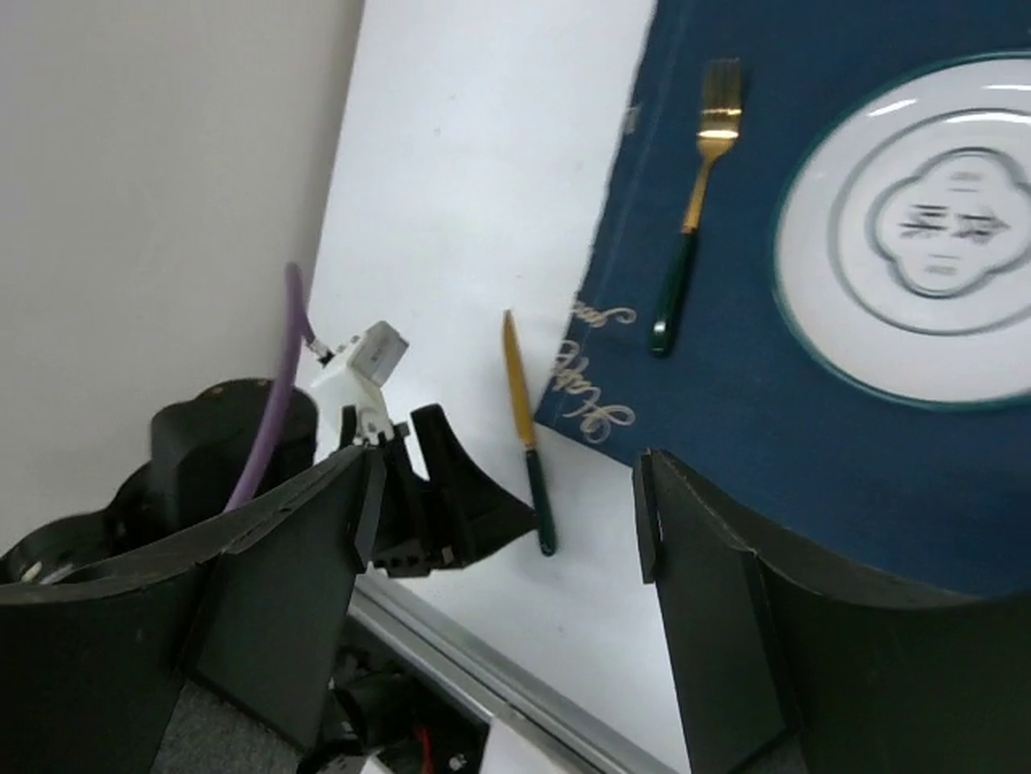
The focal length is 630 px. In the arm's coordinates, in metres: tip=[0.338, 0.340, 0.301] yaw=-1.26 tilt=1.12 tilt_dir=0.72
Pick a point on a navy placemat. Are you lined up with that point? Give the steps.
Navy placemat: at (919, 492)
Going straight down, the gripper lands at: (829, 454)
Offset right in the picture: about 0.044 m
Offset up in the picture: about -0.020 m
Picture right, in the arm's axes = (cos(yaw), sin(yaw)) = (cos(-1.26), sin(-1.26)) = (0.306, -0.952)
Picture up, in the arm's axes = (-sin(yaw), cos(yaw)) = (0.952, 0.306)
Move = offset right * picture right + offset up * picture up = 0.044 * (0.306, -0.952) + (-0.020) * (0.952, 0.306) = (-0.006, -0.048) m
New position = tip + move = (0.338, 0.340) + (-0.006, -0.048) = (0.332, 0.292) m
Length of the move = sqrt((-0.006)^2 + (-0.048)^2) = 0.048 m
Lined up (within 0.02 m)? 0.048 >= 0.02, so no
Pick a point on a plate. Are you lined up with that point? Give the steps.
Plate: at (904, 242)
Going straight down, the gripper lands at: (829, 454)
Offset right in the picture: about 0.044 m
Offset up in the picture: about 0.115 m
Picture right, in the arm's axes = (cos(yaw), sin(yaw)) = (cos(-1.26), sin(-1.26)) = (0.306, -0.952)
Picture up, in the arm's axes = (-sin(yaw), cos(yaw)) = (0.952, 0.306)
Move = offset right * picture right + offset up * picture up = 0.044 * (0.306, -0.952) + 0.115 * (0.952, 0.306) = (0.123, -0.007) m
New position = tip + move = (0.338, 0.340) + (0.123, -0.007) = (0.461, 0.333) m
Length of the move = sqrt(0.123^2 + (-0.007)^2) = 0.123 m
Lined up (within 0.02 m)? 0.123 >= 0.02, so no
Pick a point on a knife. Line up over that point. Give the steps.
Knife: at (513, 362)
Going straight down, the gripper lands at: (829, 454)
Offset right in the picture: about -0.235 m
Offset up in the picture: about 0.071 m
Picture right, in the arm's axes = (cos(yaw), sin(yaw)) = (cos(-1.26), sin(-1.26)) = (0.306, -0.952)
Picture up, in the arm's axes = (-sin(yaw), cos(yaw)) = (0.952, 0.306)
Move = offset right * picture right + offset up * picture up = -0.235 * (0.306, -0.952) + 0.071 * (0.952, 0.306) = (-0.004, 0.245) m
New position = tip + move = (0.338, 0.340) + (-0.004, 0.245) = (0.334, 0.585) m
Length of the move = sqrt((-0.004)^2 + 0.245^2) = 0.245 m
Lined up before the move (within 0.02 m)? 0.245 >= 0.02, so no
